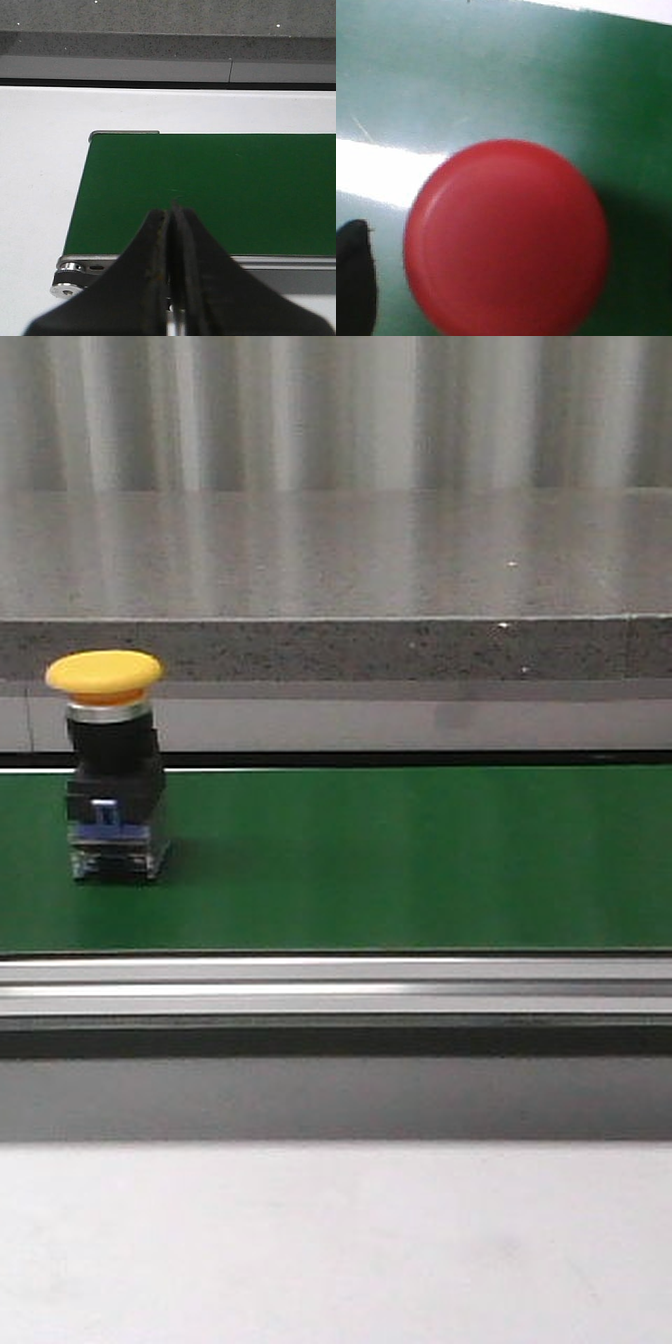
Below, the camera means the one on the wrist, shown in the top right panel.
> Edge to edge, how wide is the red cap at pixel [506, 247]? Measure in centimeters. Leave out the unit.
4.1
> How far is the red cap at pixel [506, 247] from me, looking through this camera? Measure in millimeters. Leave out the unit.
101
